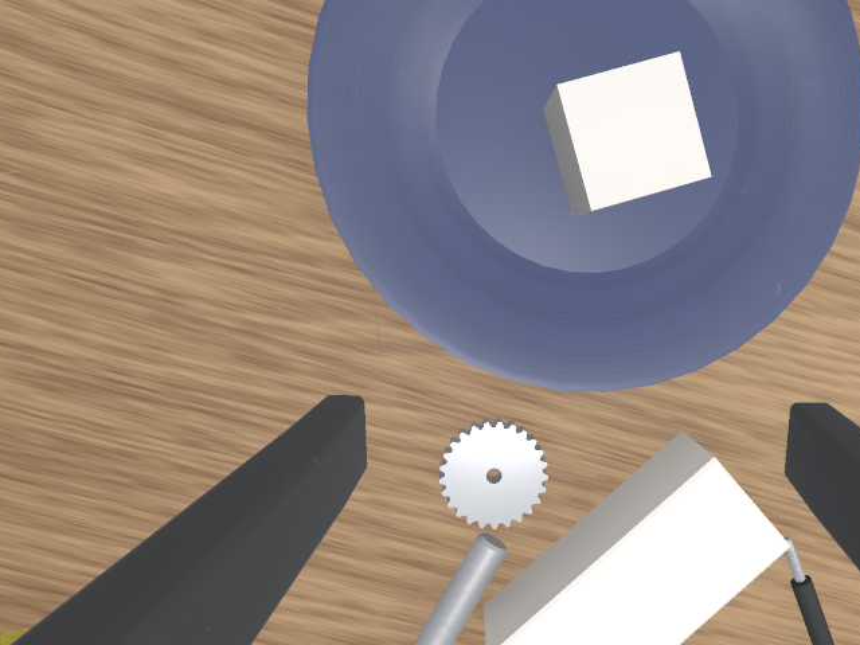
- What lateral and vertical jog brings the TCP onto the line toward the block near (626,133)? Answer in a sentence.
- I'd say 1.8 centimetres right and 6.1 centimetres up.
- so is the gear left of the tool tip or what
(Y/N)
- Y
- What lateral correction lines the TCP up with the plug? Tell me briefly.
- Around 9.3 centimetres right.
